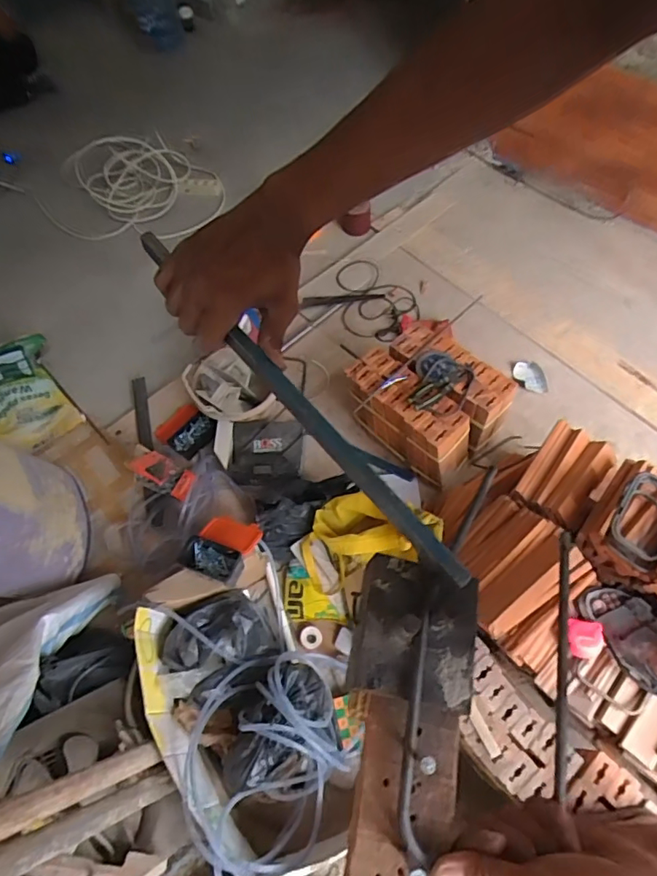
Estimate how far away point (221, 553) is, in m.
1.171
